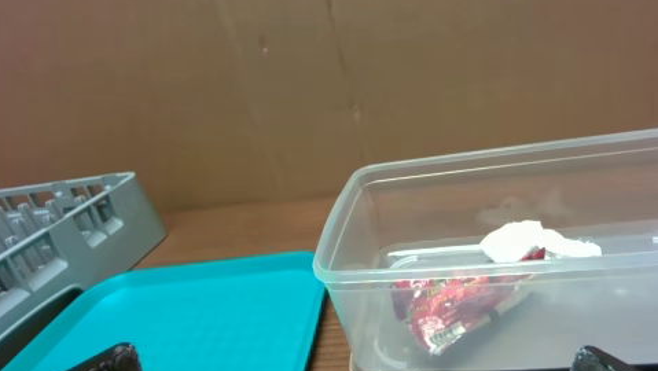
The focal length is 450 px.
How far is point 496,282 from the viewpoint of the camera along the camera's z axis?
0.845 feet

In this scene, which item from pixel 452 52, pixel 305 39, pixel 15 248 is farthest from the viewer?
pixel 305 39

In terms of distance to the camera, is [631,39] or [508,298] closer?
[508,298]

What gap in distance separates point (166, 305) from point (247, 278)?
0.299 ft

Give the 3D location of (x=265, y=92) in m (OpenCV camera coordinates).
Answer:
(-0.087, -0.129, 0.634)

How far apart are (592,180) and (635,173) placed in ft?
0.113

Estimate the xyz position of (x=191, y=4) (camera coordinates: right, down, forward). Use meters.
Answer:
(-0.180, -0.238, 0.608)

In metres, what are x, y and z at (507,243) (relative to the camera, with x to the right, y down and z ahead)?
(0.164, 0.054, 0.397)

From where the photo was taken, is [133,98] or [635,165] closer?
[635,165]

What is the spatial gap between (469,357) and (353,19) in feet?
1.385

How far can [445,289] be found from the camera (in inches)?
10.47

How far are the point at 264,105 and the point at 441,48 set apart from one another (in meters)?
0.253

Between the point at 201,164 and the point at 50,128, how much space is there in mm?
274

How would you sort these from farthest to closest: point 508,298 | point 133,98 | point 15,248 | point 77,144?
point 77,144
point 133,98
point 15,248
point 508,298

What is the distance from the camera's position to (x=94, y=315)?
19.84 inches

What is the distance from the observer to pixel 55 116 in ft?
2.462

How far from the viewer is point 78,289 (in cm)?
52.3

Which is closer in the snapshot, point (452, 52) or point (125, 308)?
point (125, 308)

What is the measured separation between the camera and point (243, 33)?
0.606 meters

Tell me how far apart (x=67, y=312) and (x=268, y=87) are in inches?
14.43

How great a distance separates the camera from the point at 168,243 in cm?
65.1

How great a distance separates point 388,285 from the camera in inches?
10.74

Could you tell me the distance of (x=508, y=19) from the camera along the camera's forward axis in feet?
1.690
